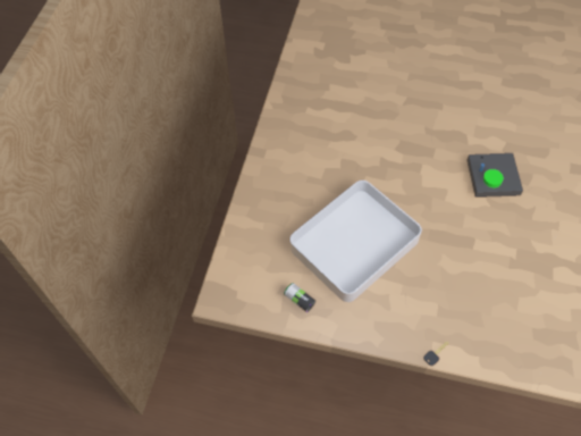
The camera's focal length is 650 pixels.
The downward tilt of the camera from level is 59°.
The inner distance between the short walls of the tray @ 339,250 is 18.4 centimeters.
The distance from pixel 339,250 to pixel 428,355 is 23.5 centimeters.
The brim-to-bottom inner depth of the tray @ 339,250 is 3.3 centimeters.
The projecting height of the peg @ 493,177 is 1.0 centimeters.
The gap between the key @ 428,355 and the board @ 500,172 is 29.1 centimeters.
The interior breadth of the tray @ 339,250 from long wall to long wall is 14.7 centimeters.
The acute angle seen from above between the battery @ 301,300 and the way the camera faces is 49°.
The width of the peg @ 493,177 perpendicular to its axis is 3.4 centimeters.
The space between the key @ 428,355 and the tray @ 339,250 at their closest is 14.4 centimeters.
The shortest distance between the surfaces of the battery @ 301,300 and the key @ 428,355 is 19.3 centimeters.
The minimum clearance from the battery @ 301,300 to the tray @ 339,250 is 3.6 centimeters.
